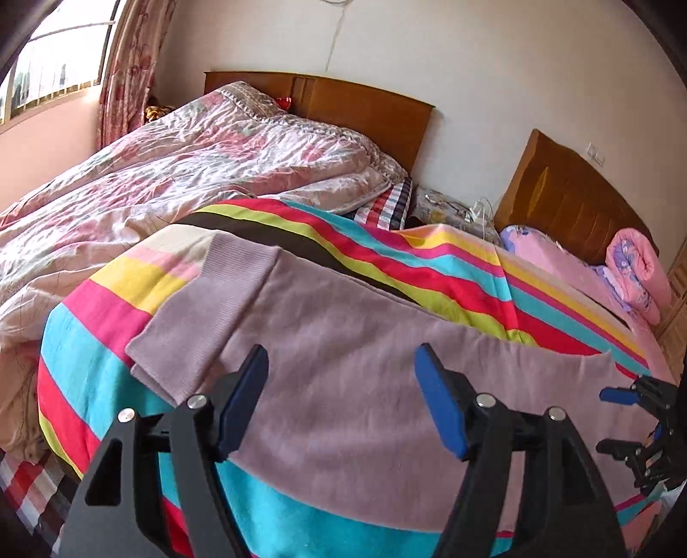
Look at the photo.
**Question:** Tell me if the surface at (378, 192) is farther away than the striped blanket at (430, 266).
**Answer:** yep

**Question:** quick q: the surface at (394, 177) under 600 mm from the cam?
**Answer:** nope

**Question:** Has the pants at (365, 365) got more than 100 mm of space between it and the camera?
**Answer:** yep

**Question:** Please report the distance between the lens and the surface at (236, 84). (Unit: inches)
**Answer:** Depth: 44.9 in.

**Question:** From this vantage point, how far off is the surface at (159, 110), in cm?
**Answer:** About 108.6 cm.

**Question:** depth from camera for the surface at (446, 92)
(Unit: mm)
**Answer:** It's roughly 1131 mm from the lens.

